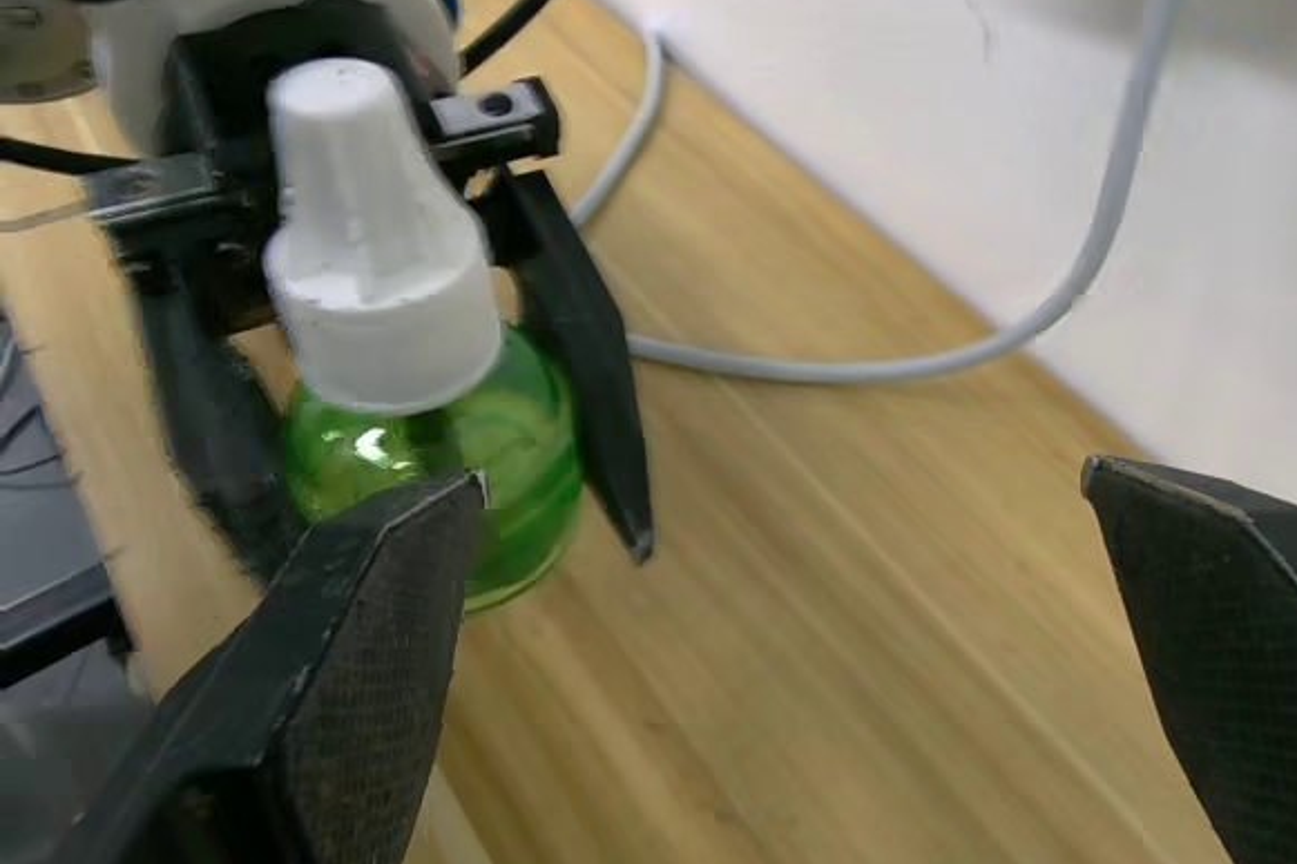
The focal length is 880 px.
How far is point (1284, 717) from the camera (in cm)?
6.9
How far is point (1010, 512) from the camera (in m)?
0.30
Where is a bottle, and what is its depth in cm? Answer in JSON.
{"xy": [418, 385], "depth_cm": 11.5}
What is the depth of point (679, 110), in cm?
41.3
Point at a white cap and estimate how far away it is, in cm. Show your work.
Pixel: (373, 262)
Edge pixels: (325, 61), (413, 412)
Size in the image = √((413 - 325)² + (412 - 61)²) = 362 px
True size ≈ 4.4 cm
Distance from the camera = focal length · true size / size in the image = 880 · 4.4 / 362 = 10.7 cm
